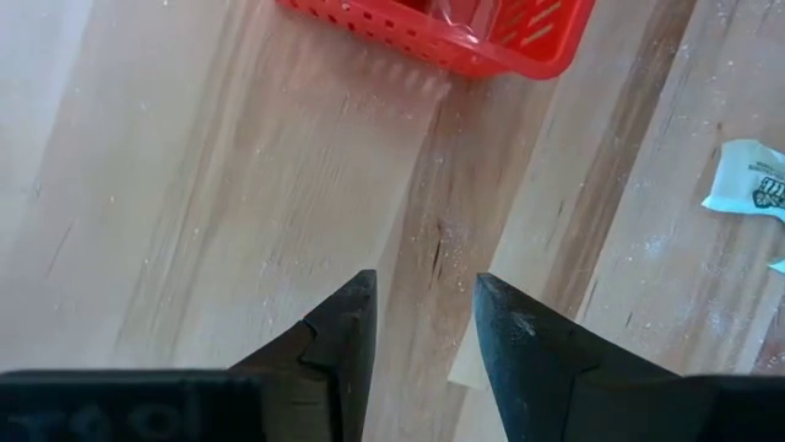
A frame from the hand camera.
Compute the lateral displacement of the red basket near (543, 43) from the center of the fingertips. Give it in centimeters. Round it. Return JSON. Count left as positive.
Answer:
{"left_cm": -3}
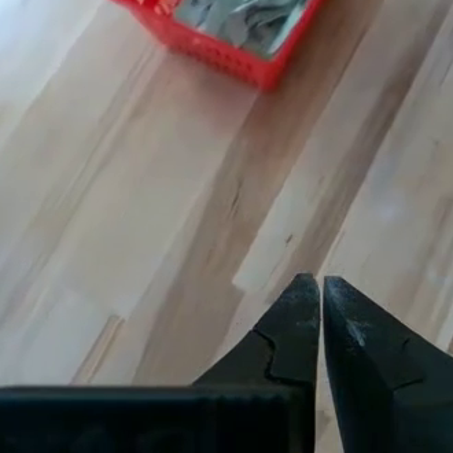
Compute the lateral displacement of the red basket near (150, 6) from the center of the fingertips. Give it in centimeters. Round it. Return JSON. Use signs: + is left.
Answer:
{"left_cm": 9}
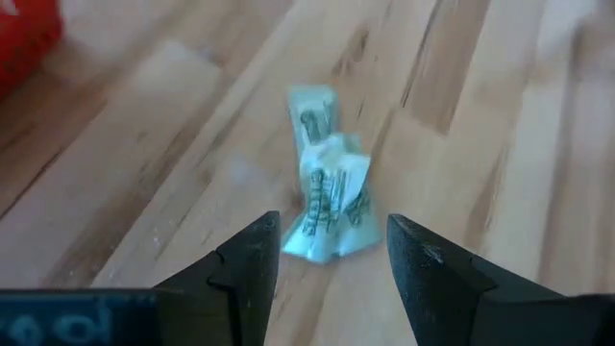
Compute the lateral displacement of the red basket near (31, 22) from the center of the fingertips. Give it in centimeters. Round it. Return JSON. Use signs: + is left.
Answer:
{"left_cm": 13}
